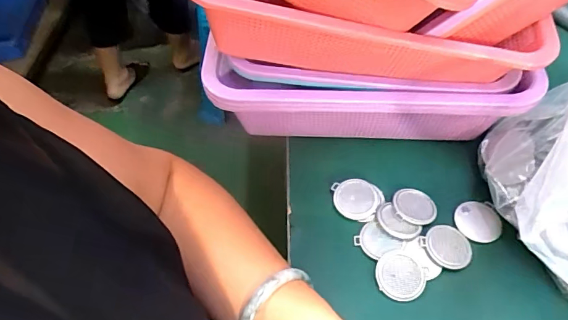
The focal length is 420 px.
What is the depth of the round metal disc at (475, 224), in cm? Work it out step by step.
Opposite edges: (454, 222), (502, 222)
Real size ≈ 4.3 cm
Size in pixels = 502 - 454 = 48 px
Depth = focal length * real size / size in pixels = 420 * 4.3 / 48 = 37.6 cm
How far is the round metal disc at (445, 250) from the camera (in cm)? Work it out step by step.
Opposite edges: (425, 248), (471, 248)
Real size ≈ 4.1 cm
Size in pixels = 471 - 425 = 46 px
Depth = focal length * real size / size in pixels = 420 * 4.1 / 46 = 37.4 cm
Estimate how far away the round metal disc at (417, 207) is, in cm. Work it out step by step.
Opposite edges: (393, 206), (436, 206)
Real size ≈ 3.9 cm
Size in pixels = 436 - 393 = 43 px
Depth = focal length * real size / size in pixels = 420 * 3.9 / 43 = 38.1 cm
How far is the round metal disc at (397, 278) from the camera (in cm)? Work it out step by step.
Opposite edges: (400, 249), (400, 301)
Real size ≈ 4.3 cm
Size in pixels = 301 - 249 = 52 px
Depth = focal length * real size / size in pixels = 420 * 4.3 / 52 = 34.7 cm
